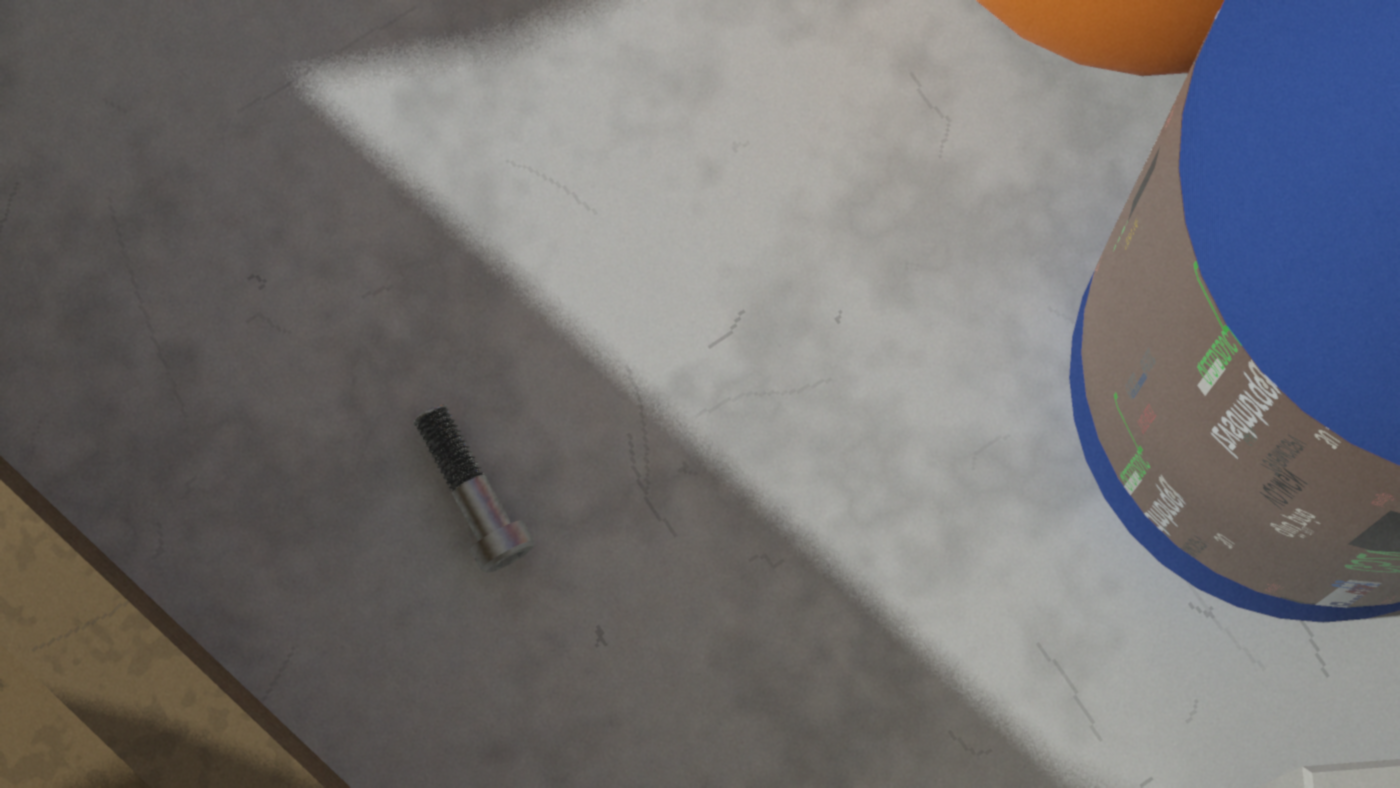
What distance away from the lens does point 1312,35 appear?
274 mm

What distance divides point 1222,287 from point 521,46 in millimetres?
141

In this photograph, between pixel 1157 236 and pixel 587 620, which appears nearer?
pixel 1157 236

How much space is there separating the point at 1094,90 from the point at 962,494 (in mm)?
57

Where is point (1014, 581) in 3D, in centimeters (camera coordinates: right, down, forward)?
(4.0, 2.4, 39.4)

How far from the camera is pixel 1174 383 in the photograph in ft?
1.084

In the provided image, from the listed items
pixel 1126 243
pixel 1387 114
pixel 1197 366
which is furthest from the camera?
pixel 1126 243

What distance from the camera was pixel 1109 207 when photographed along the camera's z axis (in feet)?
1.325

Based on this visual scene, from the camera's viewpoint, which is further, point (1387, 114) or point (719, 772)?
point (719, 772)

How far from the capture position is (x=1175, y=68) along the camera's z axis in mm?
379

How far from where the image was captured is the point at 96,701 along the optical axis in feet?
1.038

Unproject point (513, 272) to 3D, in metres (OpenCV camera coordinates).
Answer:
(-0.024, -0.016, 0.403)

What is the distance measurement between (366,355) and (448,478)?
2.1 centimetres

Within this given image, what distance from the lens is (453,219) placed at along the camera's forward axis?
15.91 inches

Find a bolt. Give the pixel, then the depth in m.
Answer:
(473, 493), 0.390 m

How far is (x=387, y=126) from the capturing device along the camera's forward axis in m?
0.407

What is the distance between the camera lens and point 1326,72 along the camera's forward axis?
0.892ft

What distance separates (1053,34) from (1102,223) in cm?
3.5
